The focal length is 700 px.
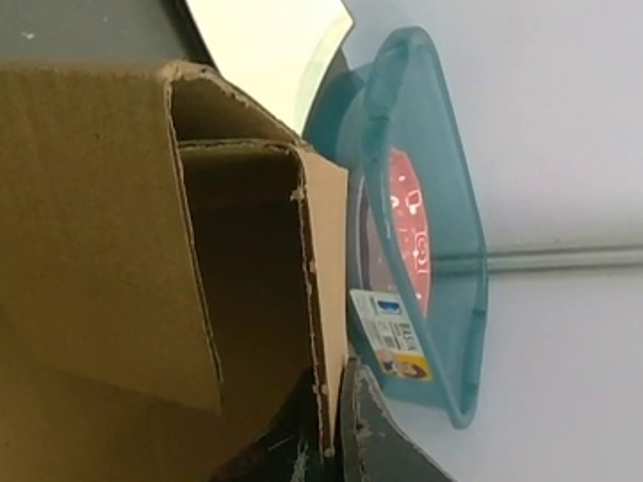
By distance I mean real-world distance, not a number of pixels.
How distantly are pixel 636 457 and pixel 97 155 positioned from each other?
650 mm

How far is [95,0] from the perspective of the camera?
1.156ft

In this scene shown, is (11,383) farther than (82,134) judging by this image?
Yes

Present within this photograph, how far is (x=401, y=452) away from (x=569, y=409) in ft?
2.141

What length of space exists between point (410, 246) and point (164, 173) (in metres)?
0.624

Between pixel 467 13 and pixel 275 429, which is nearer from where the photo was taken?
pixel 275 429

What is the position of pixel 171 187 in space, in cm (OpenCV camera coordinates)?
(-2.2, -0.8, 10.4)

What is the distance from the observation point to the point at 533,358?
0.741 meters

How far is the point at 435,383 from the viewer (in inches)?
24.51

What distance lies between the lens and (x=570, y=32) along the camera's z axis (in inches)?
24.81

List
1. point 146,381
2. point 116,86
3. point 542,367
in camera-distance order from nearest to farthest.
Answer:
point 116,86, point 146,381, point 542,367

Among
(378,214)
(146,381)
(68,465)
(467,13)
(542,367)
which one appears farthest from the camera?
(542,367)

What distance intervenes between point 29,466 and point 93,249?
3.16 inches

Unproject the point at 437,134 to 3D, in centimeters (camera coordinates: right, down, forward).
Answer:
(11.6, -10.6, 70.1)

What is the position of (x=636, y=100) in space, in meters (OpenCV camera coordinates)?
(0.303, -0.135, 0.661)

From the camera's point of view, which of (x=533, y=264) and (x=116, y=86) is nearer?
(x=116, y=86)

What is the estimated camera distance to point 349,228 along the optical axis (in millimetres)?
555

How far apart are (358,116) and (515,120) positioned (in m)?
0.249

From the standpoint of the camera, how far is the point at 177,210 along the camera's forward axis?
0.106 metres

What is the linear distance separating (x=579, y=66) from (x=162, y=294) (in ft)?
2.032

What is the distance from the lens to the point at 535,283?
0.817 meters

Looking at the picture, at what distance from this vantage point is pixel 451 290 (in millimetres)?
818

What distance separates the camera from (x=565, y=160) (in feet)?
2.397
